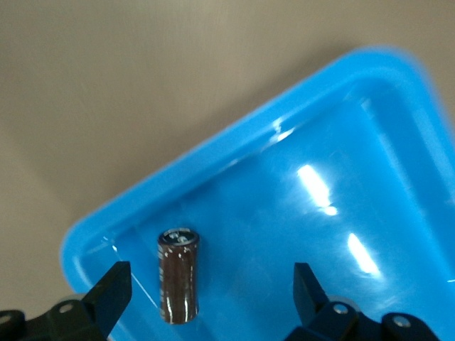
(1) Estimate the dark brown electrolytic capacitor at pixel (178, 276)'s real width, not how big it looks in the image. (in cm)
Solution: 2.4 centimetres
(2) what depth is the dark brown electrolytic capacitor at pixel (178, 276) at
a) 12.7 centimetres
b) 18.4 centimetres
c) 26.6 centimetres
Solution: b
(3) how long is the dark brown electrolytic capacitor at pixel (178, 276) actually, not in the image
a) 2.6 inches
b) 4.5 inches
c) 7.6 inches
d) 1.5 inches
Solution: a
